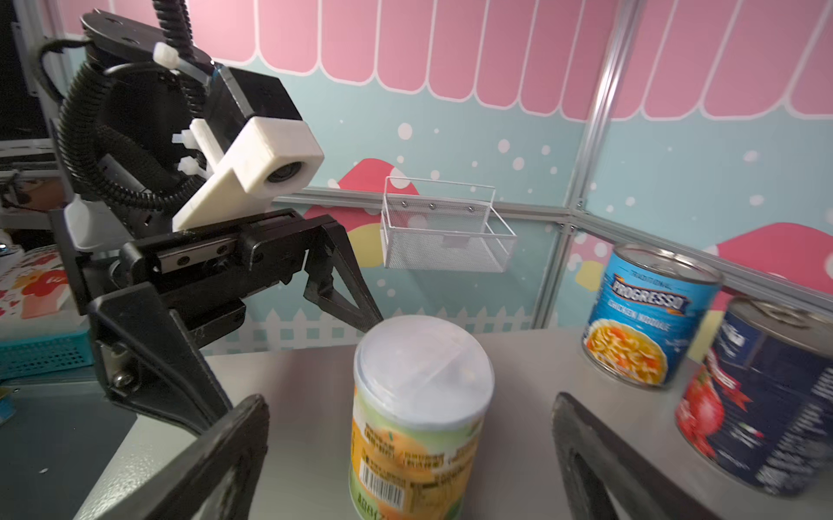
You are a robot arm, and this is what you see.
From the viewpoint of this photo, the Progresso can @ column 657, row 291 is 26 cm away.
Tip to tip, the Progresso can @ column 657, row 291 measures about 13 cm.
